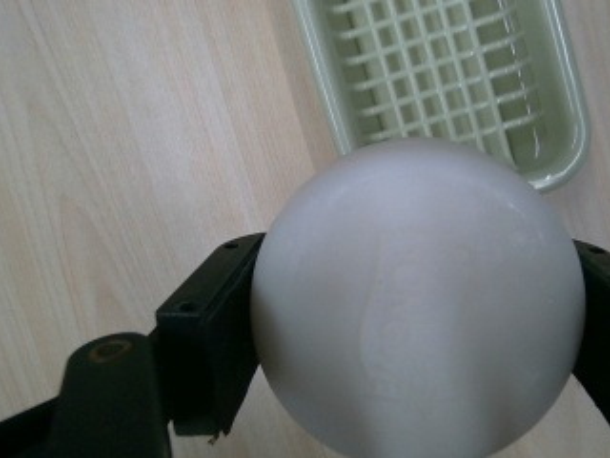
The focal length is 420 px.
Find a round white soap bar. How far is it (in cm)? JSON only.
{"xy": [418, 296], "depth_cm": 6.9}
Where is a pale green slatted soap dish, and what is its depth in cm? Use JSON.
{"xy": [443, 69], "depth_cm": 15.7}
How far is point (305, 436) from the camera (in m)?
0.183
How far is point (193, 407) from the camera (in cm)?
6.9
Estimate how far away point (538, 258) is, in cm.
7.2
